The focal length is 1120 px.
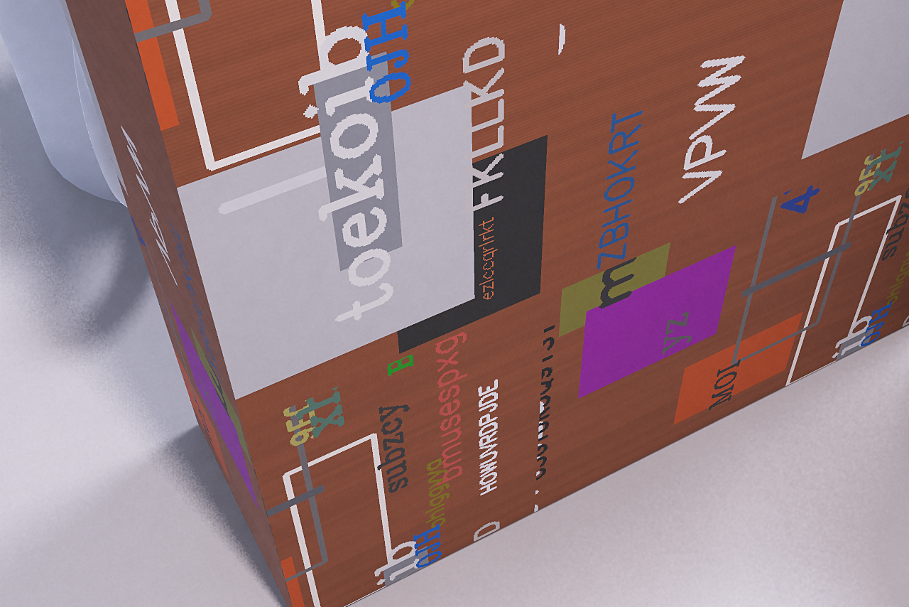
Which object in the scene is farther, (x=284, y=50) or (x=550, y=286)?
(x=550, y=286)

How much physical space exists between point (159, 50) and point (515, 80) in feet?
0.15

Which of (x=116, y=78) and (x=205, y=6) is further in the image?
(x=116, y=78)

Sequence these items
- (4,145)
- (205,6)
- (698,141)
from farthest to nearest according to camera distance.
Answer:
(4,145) → (698,141) → (205,6)

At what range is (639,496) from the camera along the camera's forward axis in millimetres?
225

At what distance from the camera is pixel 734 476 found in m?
0.23

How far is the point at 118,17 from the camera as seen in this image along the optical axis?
116mm

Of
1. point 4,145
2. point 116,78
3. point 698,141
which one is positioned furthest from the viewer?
point 4,145

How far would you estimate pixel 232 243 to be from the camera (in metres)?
0.14

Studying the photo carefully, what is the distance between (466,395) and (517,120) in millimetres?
54

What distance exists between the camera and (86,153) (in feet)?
0.91

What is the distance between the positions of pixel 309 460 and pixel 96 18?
0.240ft

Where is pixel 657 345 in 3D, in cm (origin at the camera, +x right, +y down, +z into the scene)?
(3.7, 0.7, 20.3)

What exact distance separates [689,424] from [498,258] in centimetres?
8.5

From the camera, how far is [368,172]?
139mm

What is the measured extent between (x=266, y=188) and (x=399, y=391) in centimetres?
5.0

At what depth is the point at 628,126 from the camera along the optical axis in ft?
0.52

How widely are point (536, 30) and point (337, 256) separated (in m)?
0.04

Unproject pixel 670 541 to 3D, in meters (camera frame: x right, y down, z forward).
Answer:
(0.042, 0.046, 0.218)

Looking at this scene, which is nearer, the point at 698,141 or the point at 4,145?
the point at 698,141

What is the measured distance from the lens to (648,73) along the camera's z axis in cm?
15.3

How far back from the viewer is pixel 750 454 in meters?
0.23

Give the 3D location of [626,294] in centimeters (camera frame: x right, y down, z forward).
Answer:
(2.8, -0.1, 18.6)
